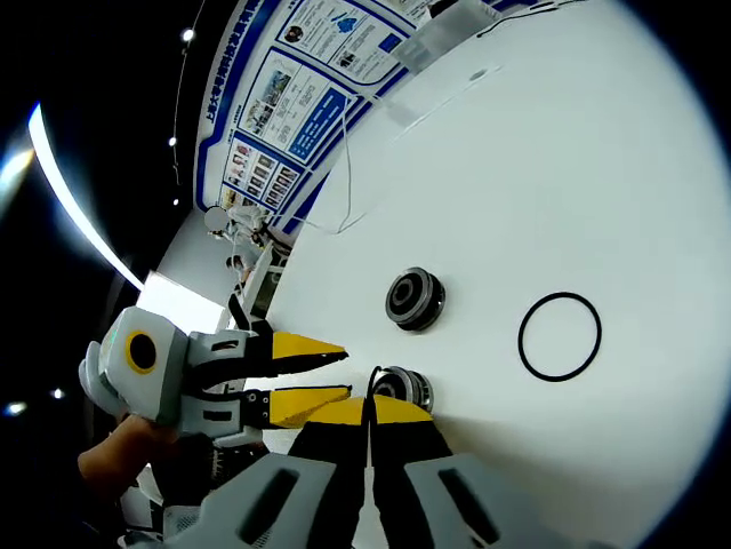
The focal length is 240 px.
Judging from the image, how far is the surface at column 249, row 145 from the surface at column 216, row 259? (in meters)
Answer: I'd say 2.214 m.
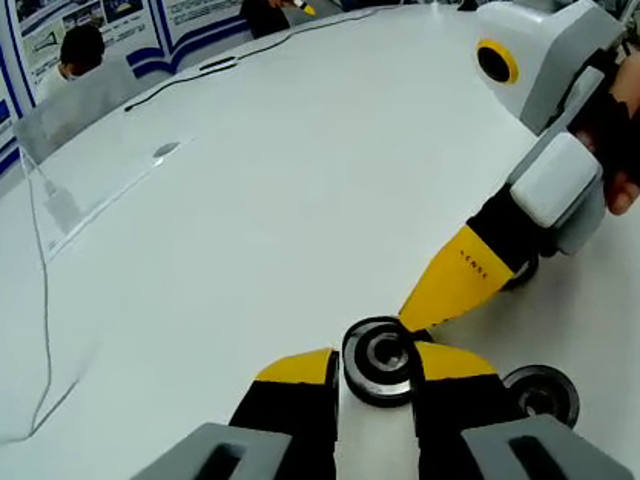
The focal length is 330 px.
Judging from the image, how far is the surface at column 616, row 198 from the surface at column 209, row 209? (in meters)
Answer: I'd say 0.305 m.
